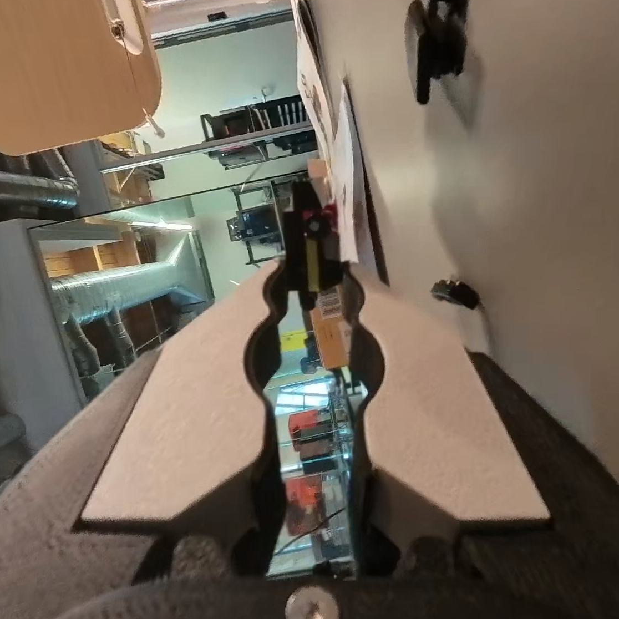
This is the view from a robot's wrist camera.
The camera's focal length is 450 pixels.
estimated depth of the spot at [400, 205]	0.17 metres.
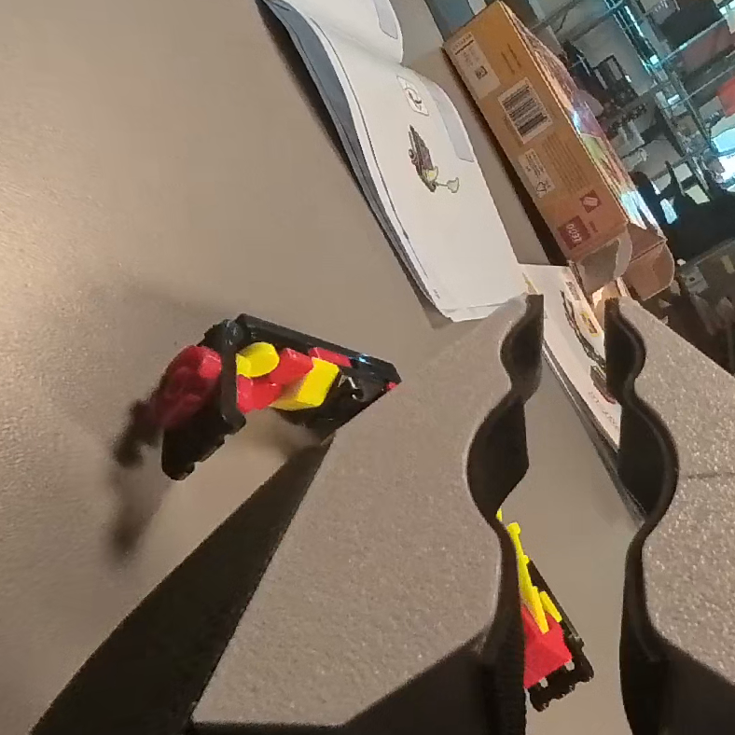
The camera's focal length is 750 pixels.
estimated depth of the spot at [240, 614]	0.08 metres.
